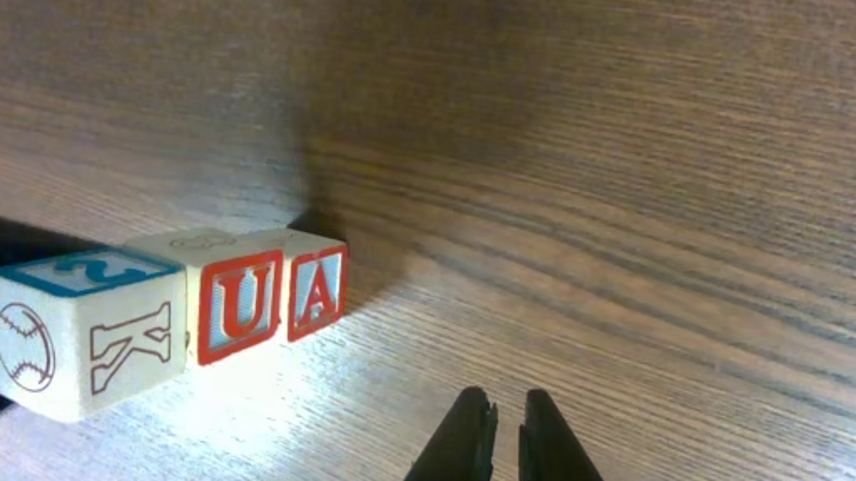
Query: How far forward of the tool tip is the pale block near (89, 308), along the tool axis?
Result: around 27 mm
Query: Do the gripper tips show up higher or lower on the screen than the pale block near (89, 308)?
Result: lower
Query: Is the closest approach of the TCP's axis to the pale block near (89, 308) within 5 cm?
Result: no
